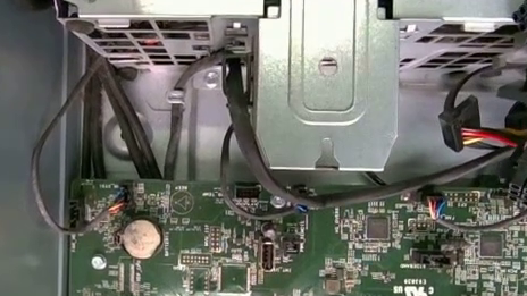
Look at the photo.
Must the coin battery go left or right to be in the horizontal centre of the picture?
right
Keeping the coin battery where it is, which way must the metal drive cage be moved to reach it, right or left?
left
From what you can see, is the coin battery too wide to fit between fingers opened to 5 centimeters? True or false?
false
In the frame, which way do you look from the coin battery to find the metal drive cage: down or up?
up
What depth direction, closer to the camera or farther from it, takes the coin battery to the metal drive cage?
closer
